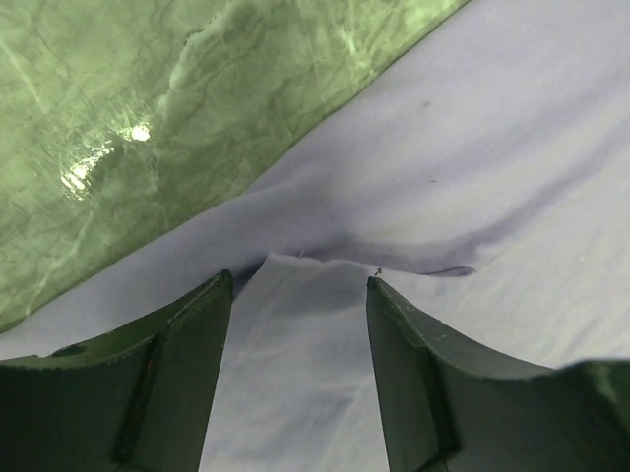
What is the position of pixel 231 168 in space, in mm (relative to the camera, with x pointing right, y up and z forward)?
(-32, 28, 152)

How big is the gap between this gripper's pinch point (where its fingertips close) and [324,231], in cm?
3.3

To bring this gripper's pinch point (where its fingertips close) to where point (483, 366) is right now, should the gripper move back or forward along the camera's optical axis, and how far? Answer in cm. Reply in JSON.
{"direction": "back", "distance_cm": 8.2}

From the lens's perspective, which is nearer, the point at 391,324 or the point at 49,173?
the point at 391,324

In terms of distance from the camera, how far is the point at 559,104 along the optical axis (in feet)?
0.617

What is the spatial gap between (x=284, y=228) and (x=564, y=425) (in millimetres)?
136

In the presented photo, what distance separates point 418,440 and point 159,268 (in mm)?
117

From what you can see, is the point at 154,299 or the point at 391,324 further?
the point at 154,299

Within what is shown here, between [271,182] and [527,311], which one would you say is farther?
[527,311]

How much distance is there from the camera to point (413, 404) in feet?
0.259

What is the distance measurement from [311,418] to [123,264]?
0.428ft

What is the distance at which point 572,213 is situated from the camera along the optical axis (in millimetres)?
215

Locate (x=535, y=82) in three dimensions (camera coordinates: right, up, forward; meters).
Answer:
(0.105, 0.074, 0.180)

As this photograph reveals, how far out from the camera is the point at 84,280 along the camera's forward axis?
0.483 feet

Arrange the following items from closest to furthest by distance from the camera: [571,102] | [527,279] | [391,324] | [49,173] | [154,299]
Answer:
[391,324] < [49,173] < [154,299] < [571,102] < [527,279]

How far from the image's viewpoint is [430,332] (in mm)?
91

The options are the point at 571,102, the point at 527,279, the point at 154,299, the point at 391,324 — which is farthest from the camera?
the point at 527,279

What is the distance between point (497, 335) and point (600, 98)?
13.9 centimetres

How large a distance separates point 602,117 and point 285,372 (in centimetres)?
21.0

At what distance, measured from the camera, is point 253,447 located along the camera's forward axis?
206 mm

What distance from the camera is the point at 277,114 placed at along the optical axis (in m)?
0.150

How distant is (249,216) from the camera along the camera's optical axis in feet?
0.520

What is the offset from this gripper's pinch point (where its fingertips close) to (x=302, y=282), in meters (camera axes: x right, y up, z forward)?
(0.001, -0.002, 0.027)

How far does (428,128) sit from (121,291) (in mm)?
146

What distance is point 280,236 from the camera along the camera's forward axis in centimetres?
16.7

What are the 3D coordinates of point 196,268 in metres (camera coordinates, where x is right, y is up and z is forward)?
(-0.049, -0.013, 0.160)

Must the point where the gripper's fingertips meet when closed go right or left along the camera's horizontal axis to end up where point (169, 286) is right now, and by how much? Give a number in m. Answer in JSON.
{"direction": "left", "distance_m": 0.054}
